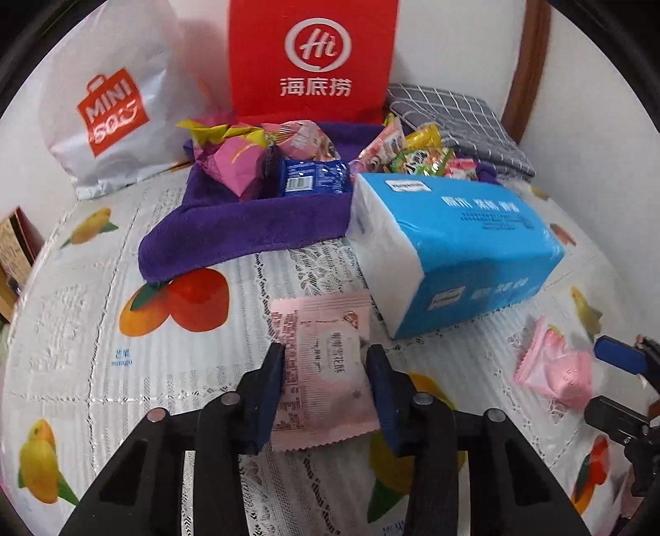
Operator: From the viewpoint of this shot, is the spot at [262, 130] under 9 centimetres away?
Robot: No.
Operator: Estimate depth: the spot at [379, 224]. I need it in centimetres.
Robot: Approximately 13.0 centimetres.
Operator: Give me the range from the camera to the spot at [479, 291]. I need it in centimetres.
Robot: 12.5 centimetres.
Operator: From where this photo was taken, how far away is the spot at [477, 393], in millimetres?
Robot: Its depth is about 118 millimetres.
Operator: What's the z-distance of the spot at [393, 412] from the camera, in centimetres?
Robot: Roughly 7.3 centimetres from the viewpoint.
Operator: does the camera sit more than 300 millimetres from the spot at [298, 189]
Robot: No.
